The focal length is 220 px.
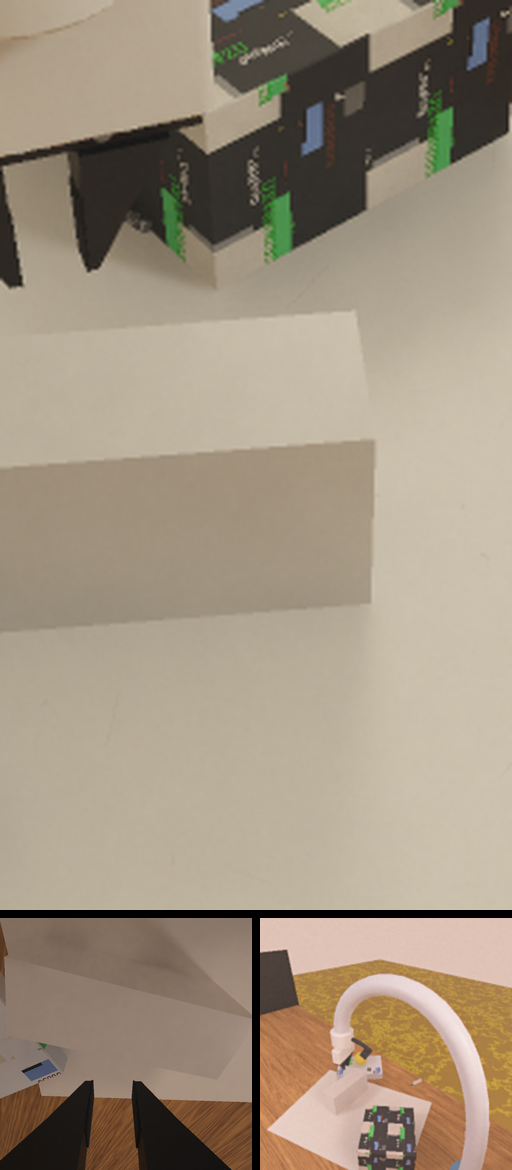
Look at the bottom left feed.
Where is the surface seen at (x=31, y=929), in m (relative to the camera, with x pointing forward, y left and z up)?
(0.190, 0.085, 0.103)

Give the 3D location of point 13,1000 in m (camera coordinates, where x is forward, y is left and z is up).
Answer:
(0.138, 0.073, 0.029)

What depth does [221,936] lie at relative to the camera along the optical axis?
20.0 centimetres

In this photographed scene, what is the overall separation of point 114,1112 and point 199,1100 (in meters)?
0.127

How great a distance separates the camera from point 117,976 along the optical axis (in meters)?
0.148

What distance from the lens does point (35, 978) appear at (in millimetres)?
130

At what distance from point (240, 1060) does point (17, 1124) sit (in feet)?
1.133

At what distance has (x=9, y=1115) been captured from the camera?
1.089ft

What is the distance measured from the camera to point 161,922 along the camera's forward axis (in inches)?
7.54

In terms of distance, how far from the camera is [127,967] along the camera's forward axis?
0.578 ft

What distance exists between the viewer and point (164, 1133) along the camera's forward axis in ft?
0.249

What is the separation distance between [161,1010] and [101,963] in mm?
63

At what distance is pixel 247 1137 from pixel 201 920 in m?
0.346

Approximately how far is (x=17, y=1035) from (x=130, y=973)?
0.094 meters

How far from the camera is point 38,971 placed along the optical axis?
0.128 m

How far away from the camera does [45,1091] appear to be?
0.303 metres

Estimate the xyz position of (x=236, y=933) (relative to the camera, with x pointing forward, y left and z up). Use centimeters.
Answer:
(19.9, -9.8, 9.8)
